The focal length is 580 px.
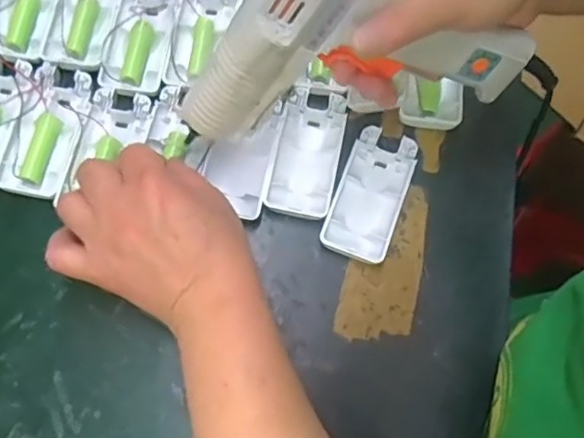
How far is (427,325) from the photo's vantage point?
0.383 metres

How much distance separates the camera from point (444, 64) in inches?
13.69

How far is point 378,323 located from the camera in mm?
386

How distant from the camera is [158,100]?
16.44 inches

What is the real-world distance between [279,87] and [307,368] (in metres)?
0.179

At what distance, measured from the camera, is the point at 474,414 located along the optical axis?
1.203ft

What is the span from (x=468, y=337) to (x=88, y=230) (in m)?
0.247

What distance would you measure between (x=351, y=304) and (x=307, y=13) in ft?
0.618

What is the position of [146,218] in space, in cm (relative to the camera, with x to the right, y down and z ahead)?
(-8.1, 0.0, 32.0)

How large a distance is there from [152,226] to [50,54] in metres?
0.194

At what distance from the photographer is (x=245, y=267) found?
0.330m

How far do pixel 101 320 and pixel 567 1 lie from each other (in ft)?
1.133

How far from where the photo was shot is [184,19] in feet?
1.444

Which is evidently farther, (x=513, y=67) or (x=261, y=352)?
(x=513, y=67)

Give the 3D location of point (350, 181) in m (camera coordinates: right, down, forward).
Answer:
(0.041, -0.026, 0.410)

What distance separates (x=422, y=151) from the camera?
1.394ft

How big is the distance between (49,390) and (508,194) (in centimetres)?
33.9

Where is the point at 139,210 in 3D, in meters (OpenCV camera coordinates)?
(-0.085, -0.004, 0.320)

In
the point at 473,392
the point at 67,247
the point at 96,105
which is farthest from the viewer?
the point at 96,105

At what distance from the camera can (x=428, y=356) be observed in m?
0.379

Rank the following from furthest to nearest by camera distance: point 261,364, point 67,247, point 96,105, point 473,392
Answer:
1. point 96,105
2. point 473,392
3. point 67,247
4. point 261,364

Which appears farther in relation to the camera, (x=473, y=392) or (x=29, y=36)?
(x=29, y=36)

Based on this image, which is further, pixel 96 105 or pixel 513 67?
pixel 96 105
